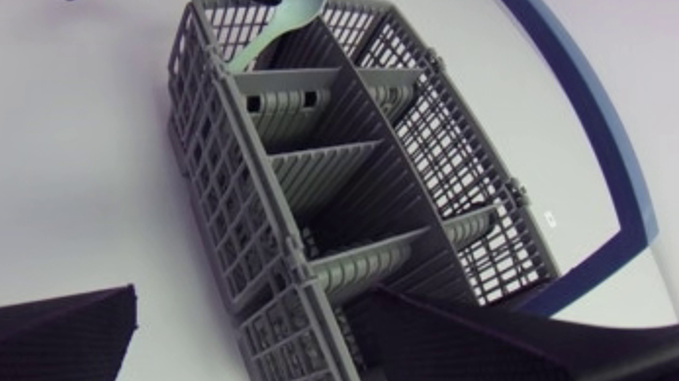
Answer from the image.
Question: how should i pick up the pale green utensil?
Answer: pinch its handle and lift gently

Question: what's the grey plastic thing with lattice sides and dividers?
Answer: a cutlery basket

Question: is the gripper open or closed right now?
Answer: the gripper is open, with a wide gap between its two dark fingers.

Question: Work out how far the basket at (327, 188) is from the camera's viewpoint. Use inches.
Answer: 9.7 inches

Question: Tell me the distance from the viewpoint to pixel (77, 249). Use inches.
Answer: 9.1 inches

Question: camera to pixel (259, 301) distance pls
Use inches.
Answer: 8.1 inches

